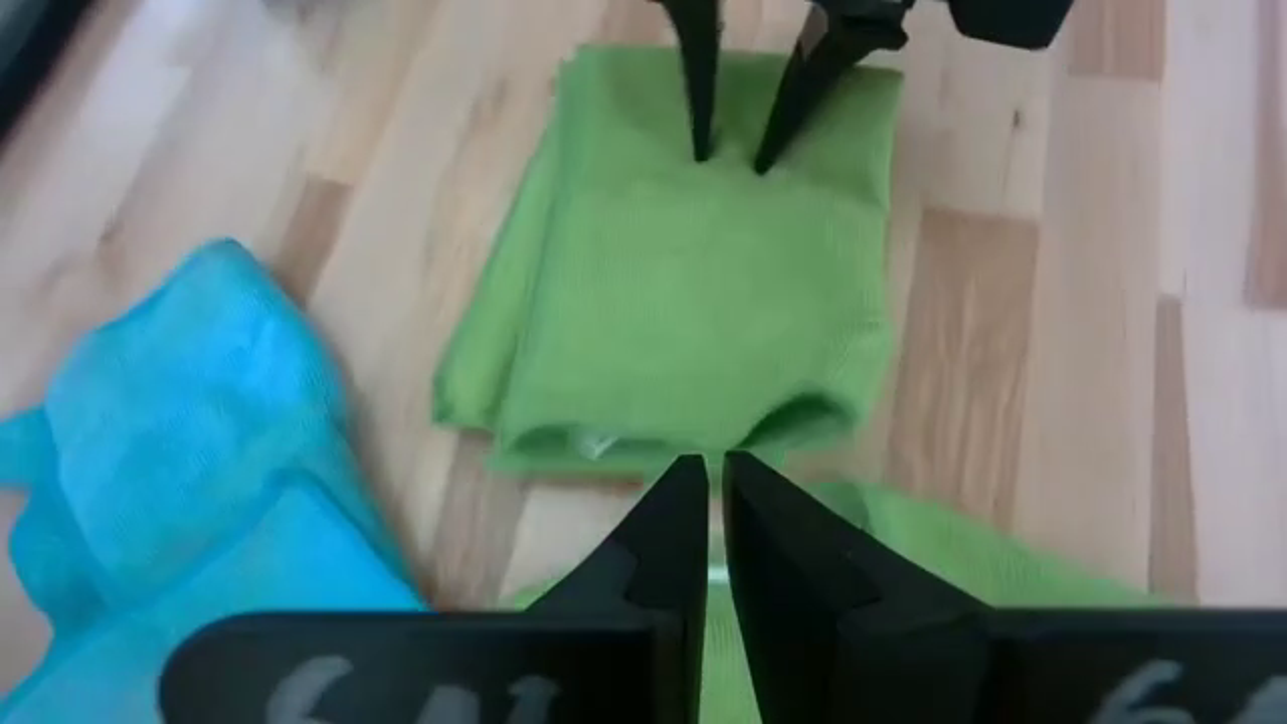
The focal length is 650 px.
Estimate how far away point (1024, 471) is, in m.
0.236
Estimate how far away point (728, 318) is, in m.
0.256
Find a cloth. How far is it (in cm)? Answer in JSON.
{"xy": [672, 332], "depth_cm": 25.6}
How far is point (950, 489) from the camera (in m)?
0.238
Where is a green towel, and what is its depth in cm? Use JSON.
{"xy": [1012, 576], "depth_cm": 22.0}
